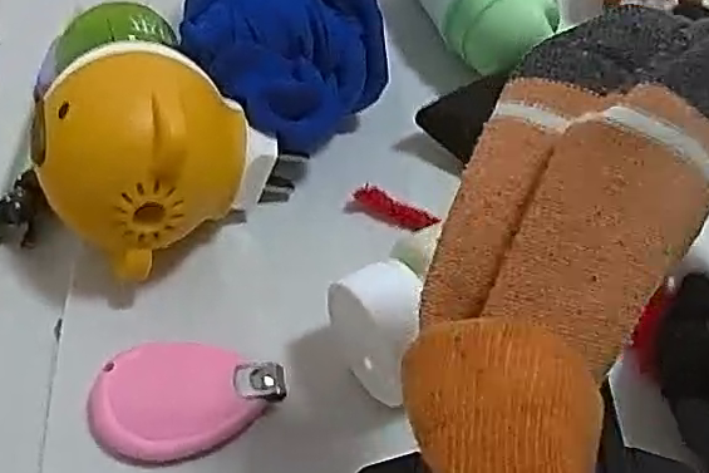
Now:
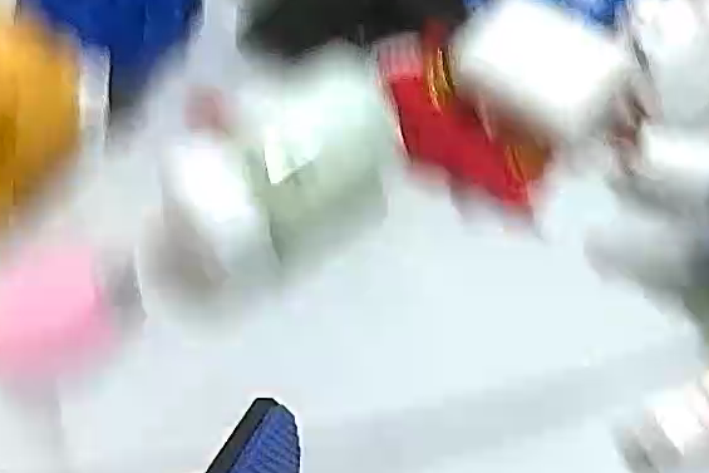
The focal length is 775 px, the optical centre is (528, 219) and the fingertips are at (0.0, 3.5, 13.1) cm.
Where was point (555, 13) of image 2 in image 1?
out of view
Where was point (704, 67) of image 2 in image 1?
out of view
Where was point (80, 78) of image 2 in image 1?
[249, 135]
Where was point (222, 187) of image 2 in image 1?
[395, 297]
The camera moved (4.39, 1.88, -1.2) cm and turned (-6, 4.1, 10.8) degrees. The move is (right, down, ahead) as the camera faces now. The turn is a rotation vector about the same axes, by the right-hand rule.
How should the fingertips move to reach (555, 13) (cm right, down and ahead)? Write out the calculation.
Same point in image 1: out of view, so can't triangulate
Depth by eye ≈ 26.1 cm
Right of the camera ≈ 0.9 cm
Down from the camera ≈ -7.1 cm
From the fingertips = (right, down, depth) − fingertips = (0.9, -7.1, 26.1) − (0.0, 3.5, 13.1) = (0.9, -10.6, 13.0) cm
Between the fingers? no
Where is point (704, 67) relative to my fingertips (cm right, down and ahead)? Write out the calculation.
Same point in image 1: out of view, so can't triangulate
Depth by eye ≈ 26.0 cm
Right of the camera ≈ 6.1 cm
Down from the camera ≈ -5.3 cm
From the fingertips = (right, down, depth) − fingertips = (6.1, -5.3, 26.0) − (0.0, 3.5, 13.1) = (6.1, -8.8, 12.9) cm
Between the fingers? no
